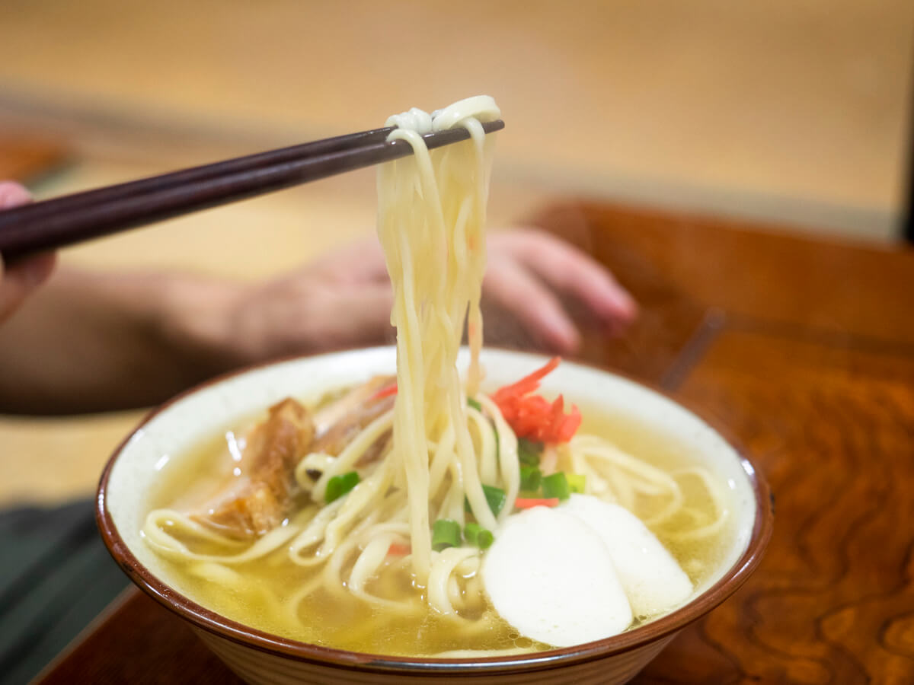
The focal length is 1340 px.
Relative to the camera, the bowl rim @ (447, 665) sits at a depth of 32.4 centimeters.
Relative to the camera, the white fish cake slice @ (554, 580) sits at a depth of 37.4 centimeters.
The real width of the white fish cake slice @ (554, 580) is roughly 3.5 centimeters.
